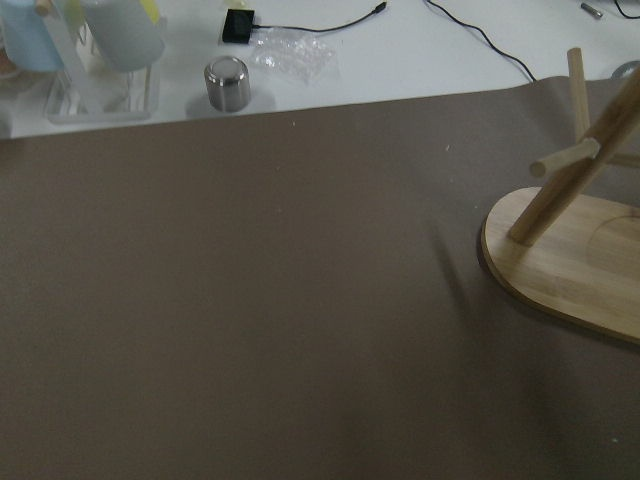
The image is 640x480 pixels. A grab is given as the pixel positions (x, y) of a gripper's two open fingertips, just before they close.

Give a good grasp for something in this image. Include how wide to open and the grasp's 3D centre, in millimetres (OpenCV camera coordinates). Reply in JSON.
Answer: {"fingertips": [[199, 90], [257, 84]], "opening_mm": 78, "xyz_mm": [-125, -211, 631]}

